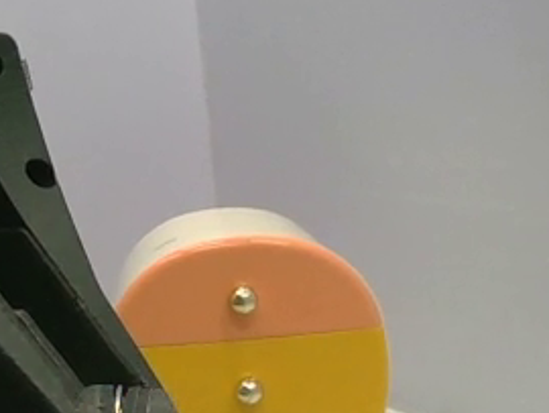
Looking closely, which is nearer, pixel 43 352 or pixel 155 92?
pixel 43 352

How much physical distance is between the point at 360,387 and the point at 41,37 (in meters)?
0.511

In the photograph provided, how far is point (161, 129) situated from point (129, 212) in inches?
4.37

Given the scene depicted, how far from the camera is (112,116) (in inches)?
37.01

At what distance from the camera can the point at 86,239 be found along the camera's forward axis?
36.50 inches

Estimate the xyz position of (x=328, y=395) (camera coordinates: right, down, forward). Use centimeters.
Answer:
(4.2, 15.1, 63.9)

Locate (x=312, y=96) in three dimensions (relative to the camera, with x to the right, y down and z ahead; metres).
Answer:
(0.038, -0.119, 0.918)

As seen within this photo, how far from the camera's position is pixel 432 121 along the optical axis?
81.5cm

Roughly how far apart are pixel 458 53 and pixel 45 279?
664 mm

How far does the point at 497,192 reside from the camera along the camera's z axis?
30.62 inches

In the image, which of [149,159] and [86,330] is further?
[149,159]

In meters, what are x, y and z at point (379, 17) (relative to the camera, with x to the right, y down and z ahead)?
(0.100, -0.184, 0.839)

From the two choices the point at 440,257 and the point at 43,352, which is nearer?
the point at 43,352

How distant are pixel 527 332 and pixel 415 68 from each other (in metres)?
0.273

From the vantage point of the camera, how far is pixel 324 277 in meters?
0.627

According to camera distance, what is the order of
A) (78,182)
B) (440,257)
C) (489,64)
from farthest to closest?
(78,182) > (440,257) > (489,64)

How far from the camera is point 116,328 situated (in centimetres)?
17.1

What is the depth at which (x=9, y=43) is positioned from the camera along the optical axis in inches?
8.23

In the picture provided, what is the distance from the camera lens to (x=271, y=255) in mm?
617

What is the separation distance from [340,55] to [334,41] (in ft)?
0.056

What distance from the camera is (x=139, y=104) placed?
967 millimetres

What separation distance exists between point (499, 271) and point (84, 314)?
670 mm

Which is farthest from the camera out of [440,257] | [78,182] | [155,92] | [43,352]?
[155,92]
